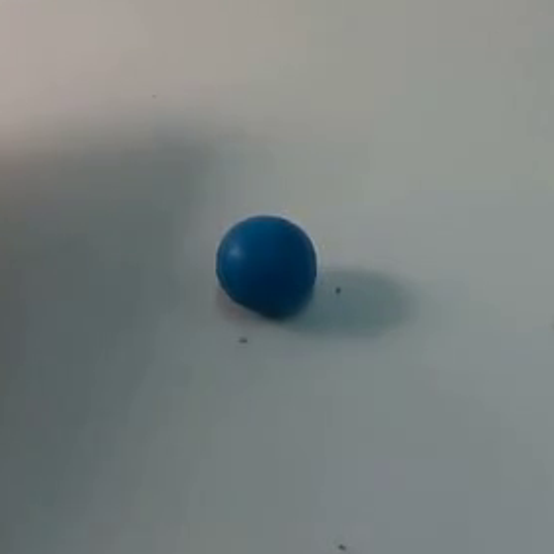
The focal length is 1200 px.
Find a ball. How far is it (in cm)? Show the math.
Location: (266, 264)
Edge pixels: (267, 216), (267, 319)
Apparent size = 319 - 216 = 103 px
Actual size ≈ 4.5 cm
Distance = focal length · actual size / apparent size = 1200 · 4.5 / 103 = 52.4 cm
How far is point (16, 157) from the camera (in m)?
0.621
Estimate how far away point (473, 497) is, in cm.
46.1
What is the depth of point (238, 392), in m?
0.504
